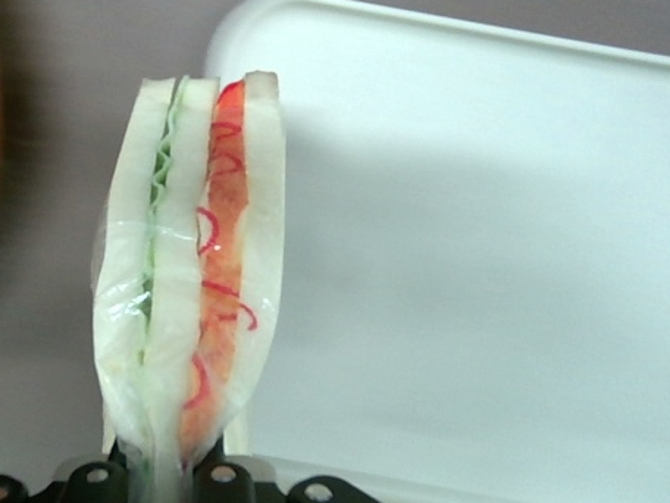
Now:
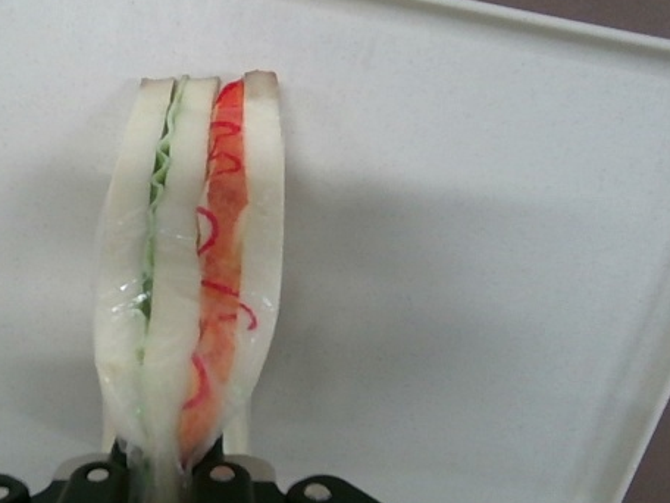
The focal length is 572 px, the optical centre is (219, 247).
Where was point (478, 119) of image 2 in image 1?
out of view
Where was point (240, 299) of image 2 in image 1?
moved
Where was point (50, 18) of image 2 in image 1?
[480, 93]
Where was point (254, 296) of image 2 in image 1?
moved
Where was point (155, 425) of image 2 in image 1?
moved
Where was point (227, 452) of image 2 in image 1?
on the gripper
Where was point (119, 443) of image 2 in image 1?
on the gripper
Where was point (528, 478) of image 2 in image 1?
out of view
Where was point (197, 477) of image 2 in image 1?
on the gripper
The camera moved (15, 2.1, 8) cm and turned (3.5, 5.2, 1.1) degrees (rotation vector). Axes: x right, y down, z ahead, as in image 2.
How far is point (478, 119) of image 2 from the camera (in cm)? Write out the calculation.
Same point in image 1: out of view, so can't triangulate
Depth ≈ 20.1 cm
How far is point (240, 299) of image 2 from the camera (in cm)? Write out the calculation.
Same point in image 1: it moved, so can't triangulate
Depth ≈ 14.3 cm
